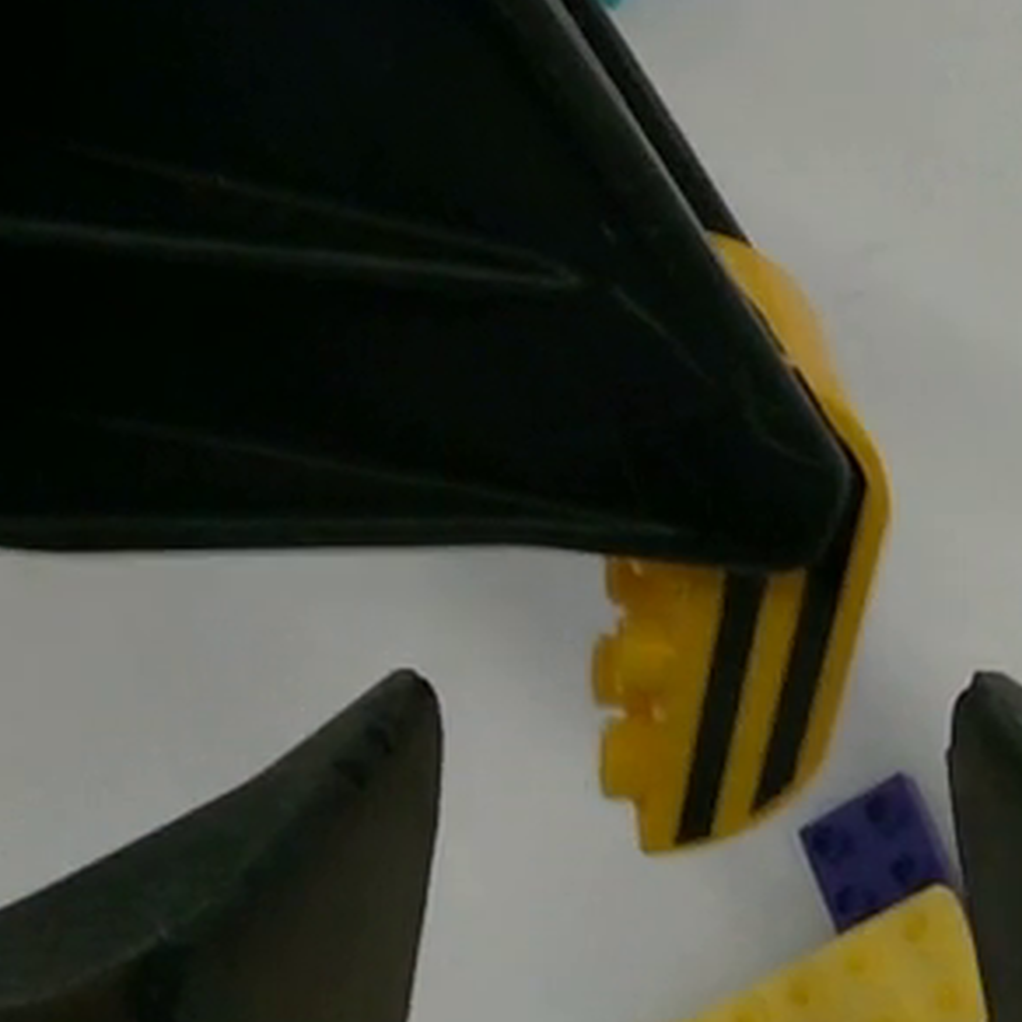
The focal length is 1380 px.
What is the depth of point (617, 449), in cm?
11.6
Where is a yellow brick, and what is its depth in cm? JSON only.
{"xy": [887, 995], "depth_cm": 31.0}
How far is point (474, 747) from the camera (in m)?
0.40
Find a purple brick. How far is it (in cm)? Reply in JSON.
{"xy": [873, 852], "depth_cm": 33.3}
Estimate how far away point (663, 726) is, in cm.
14.7
